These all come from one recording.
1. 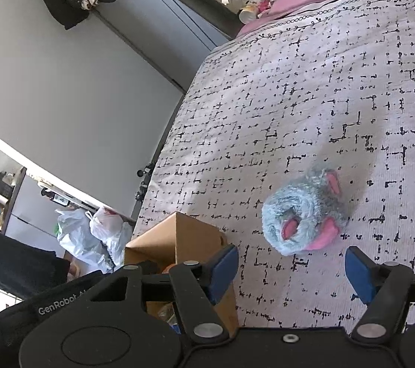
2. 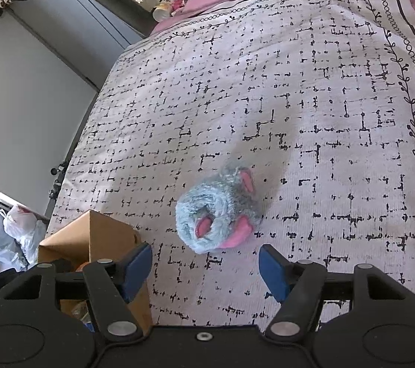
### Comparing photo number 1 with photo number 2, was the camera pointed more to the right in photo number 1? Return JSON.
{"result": "no"}

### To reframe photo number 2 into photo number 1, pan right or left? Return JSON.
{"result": "left"}

